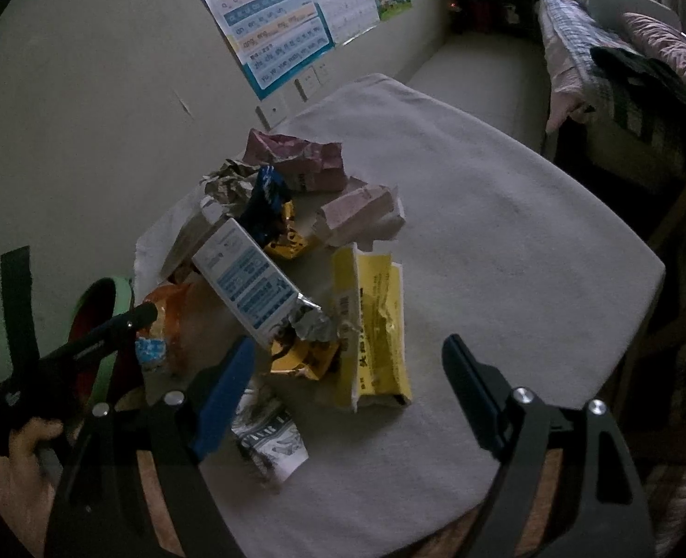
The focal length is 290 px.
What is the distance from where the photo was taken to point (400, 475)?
166 mm

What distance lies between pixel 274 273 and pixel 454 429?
0.574 feet

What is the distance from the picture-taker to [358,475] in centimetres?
17.4

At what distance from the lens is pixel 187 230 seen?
9.65 inches

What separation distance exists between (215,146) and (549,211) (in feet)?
2.322

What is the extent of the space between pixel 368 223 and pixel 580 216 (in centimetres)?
21.4

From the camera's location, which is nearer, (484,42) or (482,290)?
(482,290)

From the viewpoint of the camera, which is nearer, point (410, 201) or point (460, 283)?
point (460, 283)

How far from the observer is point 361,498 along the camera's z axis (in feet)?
0.539

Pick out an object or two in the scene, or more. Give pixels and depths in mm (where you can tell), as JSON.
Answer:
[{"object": "bed", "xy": [571, 37]}, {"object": "counter", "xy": [513, 250], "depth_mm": 214}]

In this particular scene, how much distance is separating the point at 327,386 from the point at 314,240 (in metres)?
0.148

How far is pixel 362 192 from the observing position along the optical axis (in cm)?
24.7

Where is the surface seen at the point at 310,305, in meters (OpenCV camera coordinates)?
(-0.024, 0.019, 0.207)

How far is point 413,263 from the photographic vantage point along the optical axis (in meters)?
0.240

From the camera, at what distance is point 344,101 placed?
399mm

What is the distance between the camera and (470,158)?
27.3cm

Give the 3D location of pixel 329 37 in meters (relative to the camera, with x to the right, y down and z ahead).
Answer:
(-0.052, -0.817, 0.714)

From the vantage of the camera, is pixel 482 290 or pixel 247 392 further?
pixel 482 290
